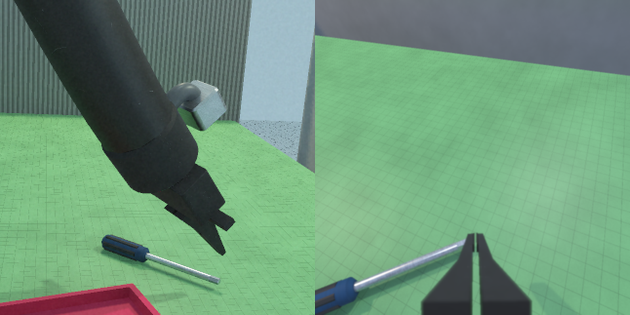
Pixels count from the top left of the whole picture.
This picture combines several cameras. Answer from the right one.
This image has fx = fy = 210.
Q1. How far away does the screwdriver located at x=352, y=287 sit from the point where this was shot, in meters? Leave out the unit.
A1. 0.140

Q2. Compute the depth of the surface at x=391, y=37 in camera coordinates. In meters, please. Leave out the unit.
A2. 0.628

Q3. From the camera, how far is the surface at x=389, y=1, in meters? Leave out the unit.
A3. 0.543

Q4. Identify the one closer to the camera: the surface at x=591, y=225 or the surface at x=551, y=162.
A4. surface at x=591, y=225

Q5. Please identify which of the surface at x=473, y=93 and the surface at x=506, y=240 is nearest the camera.
A5. surface at x=506, y=240

Q6. Is the gap between the camera and the surface at x=408, y=257 smaller than 0.1 metres?
A6. No.

